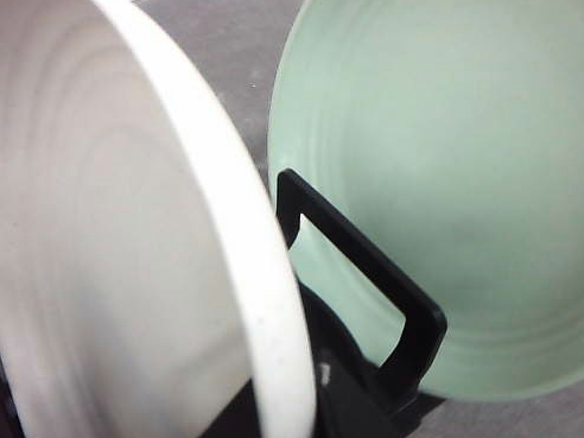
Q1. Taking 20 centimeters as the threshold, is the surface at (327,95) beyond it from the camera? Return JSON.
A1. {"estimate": true}

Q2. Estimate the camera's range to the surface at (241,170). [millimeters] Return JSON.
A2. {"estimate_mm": 94}

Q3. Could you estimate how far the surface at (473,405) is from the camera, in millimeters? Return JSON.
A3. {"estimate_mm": 260}

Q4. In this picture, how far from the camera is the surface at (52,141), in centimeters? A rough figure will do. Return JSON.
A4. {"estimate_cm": 20}

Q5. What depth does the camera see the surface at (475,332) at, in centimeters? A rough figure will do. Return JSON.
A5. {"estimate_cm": 23}

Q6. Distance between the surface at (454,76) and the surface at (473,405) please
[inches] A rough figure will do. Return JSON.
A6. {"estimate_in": 6}

